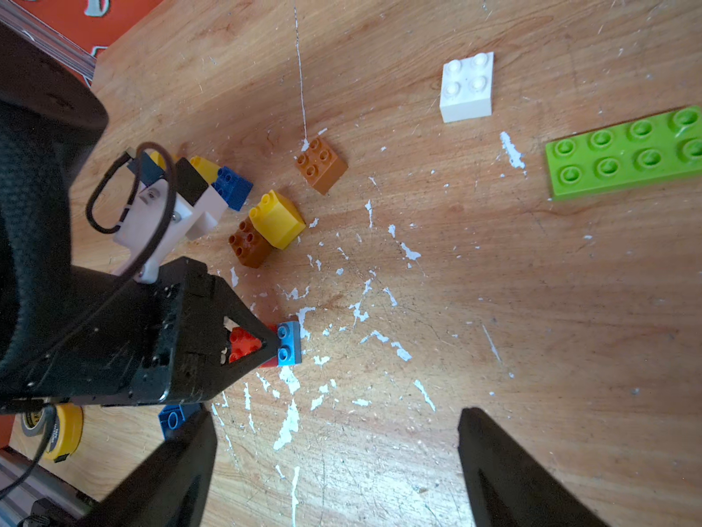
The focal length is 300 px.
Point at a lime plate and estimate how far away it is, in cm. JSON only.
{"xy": [630, 153], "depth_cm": 15.6}
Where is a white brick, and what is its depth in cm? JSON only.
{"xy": [466, 87], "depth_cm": 19.8}
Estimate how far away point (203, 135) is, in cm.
37.7
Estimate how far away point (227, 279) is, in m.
0.302
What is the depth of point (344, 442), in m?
0.209
